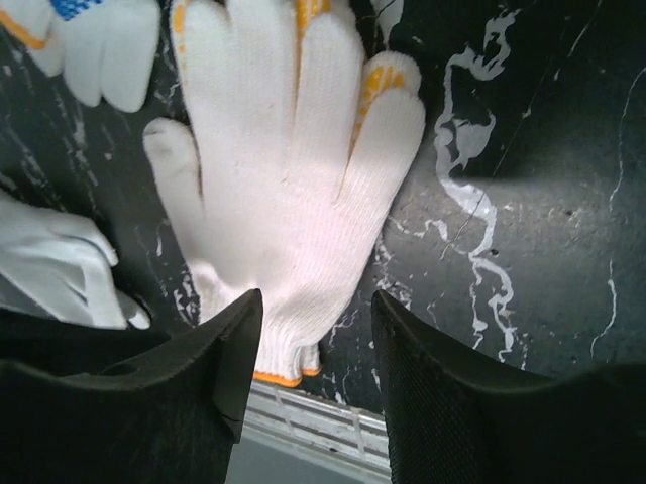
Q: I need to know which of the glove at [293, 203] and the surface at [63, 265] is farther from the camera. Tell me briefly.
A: The surface at [63, 265].
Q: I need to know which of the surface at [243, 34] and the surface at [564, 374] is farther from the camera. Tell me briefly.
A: The surface at [564, 374].
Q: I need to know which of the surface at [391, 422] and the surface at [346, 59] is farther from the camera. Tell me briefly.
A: The surface at [346, 59].
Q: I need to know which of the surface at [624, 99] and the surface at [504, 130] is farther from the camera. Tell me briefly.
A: The surface at [504, 130].
